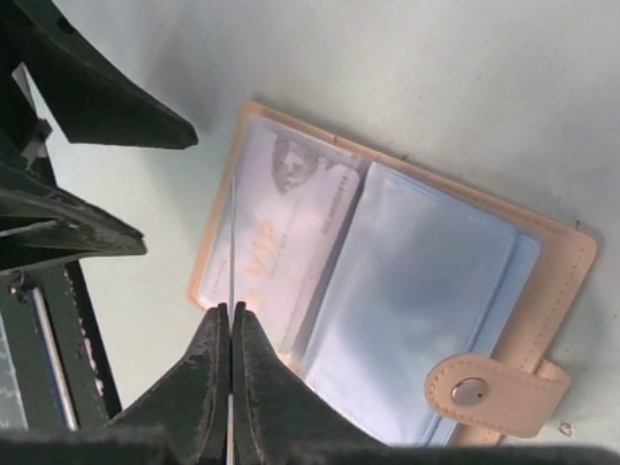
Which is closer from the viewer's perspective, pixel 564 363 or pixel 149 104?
pixel 564 363

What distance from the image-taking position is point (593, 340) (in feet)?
0.60

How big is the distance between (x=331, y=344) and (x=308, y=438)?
16.3 centimetres

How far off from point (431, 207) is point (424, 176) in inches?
0.49

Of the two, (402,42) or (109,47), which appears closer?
(402,42)

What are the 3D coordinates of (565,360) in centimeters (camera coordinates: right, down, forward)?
(7.8, 4.0, 18.9)

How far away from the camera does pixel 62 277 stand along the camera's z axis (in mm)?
389

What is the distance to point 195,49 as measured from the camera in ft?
0.97

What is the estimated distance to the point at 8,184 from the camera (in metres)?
0.21

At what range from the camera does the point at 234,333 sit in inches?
4.73

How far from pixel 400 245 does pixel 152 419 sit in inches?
6.12

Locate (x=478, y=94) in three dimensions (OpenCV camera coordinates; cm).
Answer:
(5.5, -4.6, 20.4)

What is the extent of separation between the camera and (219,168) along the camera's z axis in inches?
11.20

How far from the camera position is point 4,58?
0.841 ft

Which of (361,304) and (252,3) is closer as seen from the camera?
(361,304)

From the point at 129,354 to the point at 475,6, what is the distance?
26.3 centimetres

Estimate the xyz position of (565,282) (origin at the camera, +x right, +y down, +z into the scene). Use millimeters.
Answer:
(77, 16, 188)

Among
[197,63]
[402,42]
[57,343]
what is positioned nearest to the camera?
[402,42]

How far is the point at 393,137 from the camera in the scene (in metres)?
0.23

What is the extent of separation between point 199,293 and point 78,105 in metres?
0.11

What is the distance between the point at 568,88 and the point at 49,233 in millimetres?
200

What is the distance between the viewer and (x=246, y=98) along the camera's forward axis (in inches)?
10.73

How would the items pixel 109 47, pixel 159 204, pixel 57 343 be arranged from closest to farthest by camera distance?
pixel 159 204 → pixel 109 47 → pixel 57 343
